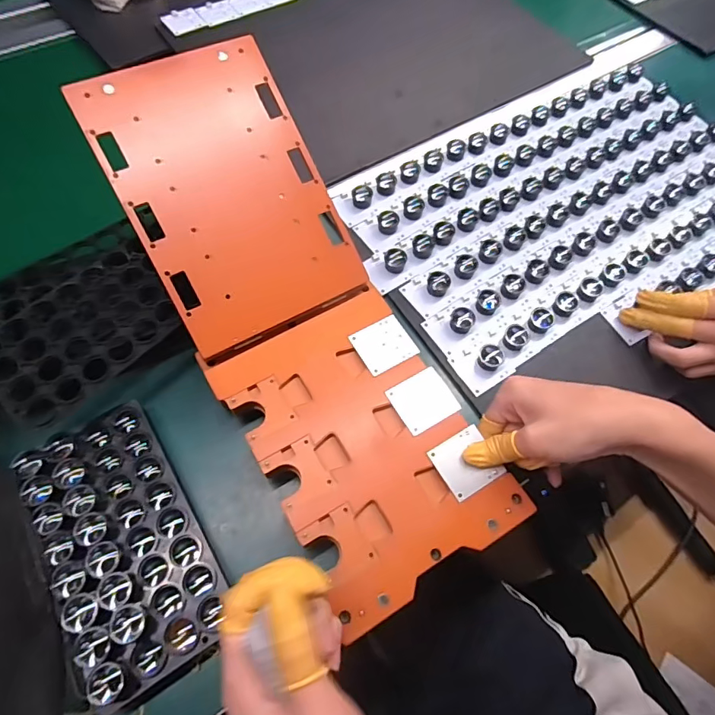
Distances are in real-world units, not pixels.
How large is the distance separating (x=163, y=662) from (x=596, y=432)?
1.076 feet

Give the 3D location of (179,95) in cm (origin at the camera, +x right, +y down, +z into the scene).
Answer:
(-14.6, -21.6, 38.7)

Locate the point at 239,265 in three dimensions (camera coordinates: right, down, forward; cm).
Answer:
(-9.8, -7.6, 39.2)

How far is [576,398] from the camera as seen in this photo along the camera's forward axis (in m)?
0.327

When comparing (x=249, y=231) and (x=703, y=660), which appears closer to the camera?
(x=249, y=231)

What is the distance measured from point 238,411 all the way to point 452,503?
7.27 inches

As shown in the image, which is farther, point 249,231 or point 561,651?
point 561,651

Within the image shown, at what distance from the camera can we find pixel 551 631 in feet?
1.604

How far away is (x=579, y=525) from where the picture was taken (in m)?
0.877

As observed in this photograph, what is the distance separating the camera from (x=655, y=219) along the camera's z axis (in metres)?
0.527

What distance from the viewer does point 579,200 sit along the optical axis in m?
0.516

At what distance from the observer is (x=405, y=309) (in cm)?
46.3

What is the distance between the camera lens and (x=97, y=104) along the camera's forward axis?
0.366m

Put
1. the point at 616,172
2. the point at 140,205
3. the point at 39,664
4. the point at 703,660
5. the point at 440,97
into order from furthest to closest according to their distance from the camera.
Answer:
the point at 703,660 → the point at 440,97 → the point at 616,172 → the point at 140,205 → the point at 39,664

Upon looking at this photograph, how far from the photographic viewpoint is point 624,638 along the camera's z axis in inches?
27.49

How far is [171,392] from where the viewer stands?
0.422m

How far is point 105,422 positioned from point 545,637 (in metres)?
0.470

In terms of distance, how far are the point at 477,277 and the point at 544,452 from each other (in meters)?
0.210

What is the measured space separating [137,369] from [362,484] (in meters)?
0.228

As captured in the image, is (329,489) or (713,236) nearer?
(329,489)

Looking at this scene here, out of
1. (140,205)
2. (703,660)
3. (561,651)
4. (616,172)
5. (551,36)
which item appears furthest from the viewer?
(703,660)

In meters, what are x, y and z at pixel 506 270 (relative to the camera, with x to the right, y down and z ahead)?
(0.154, -0.090, 0.486)

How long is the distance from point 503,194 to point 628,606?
73.7 centimetres
